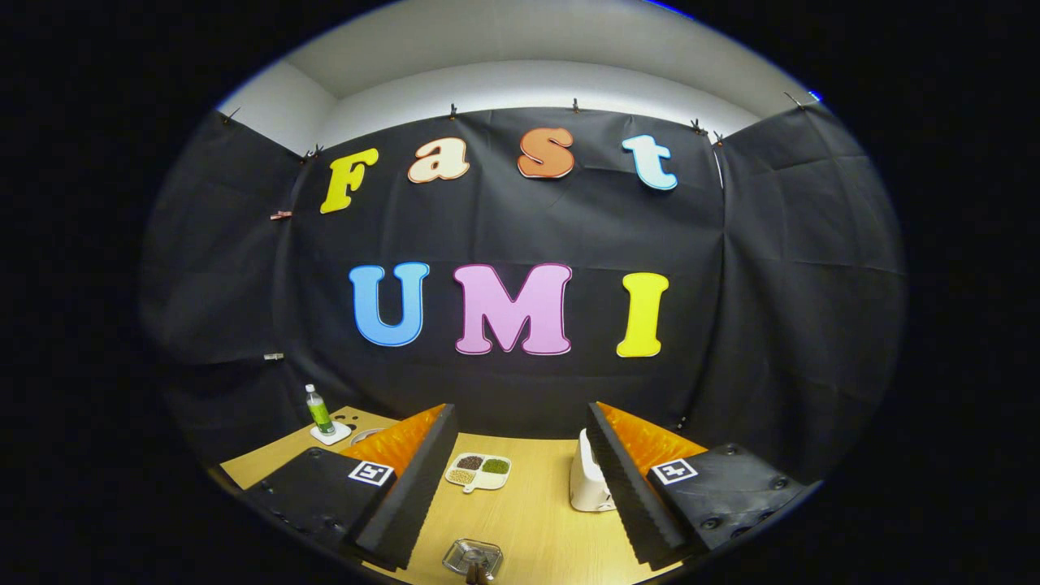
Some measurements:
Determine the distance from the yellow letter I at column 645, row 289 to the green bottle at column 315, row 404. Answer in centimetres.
about 116.8 centimetres
